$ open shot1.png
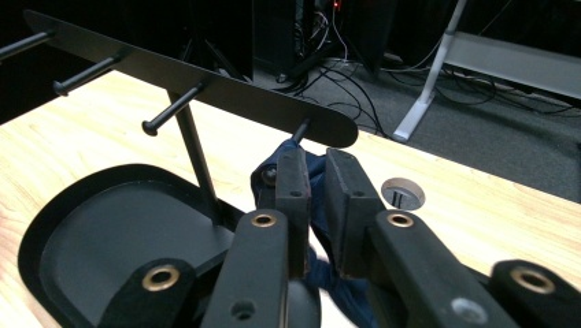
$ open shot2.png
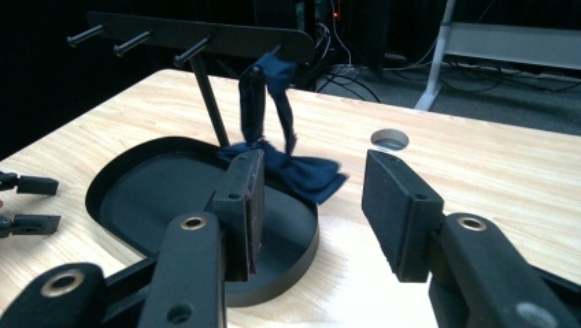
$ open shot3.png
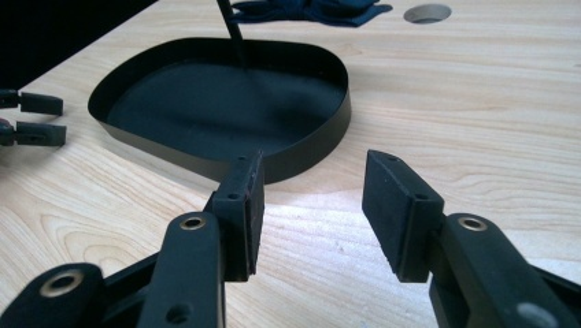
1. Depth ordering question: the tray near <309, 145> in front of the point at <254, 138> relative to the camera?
yes
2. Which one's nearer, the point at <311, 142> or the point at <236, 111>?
the point at <311, 142>
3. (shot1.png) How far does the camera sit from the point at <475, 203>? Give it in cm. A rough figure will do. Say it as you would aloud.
thirty-three centimetres
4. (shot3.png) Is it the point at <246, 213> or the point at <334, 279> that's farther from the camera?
the point at <334, 279>
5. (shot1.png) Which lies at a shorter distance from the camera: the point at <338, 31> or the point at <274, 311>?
the point at <274, 311>
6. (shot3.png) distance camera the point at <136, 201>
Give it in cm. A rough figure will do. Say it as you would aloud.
twenty-four centimetres
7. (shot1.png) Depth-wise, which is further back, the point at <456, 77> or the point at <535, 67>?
the point at <456, 77>
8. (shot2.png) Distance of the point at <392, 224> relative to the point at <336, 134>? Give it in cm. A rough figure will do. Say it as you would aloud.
thirty-five centimetres
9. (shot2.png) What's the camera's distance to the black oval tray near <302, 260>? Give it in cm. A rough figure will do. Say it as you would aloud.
twenty-six centimetres
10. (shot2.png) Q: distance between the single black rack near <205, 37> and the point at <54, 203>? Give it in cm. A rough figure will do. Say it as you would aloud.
thirty-three centimetres
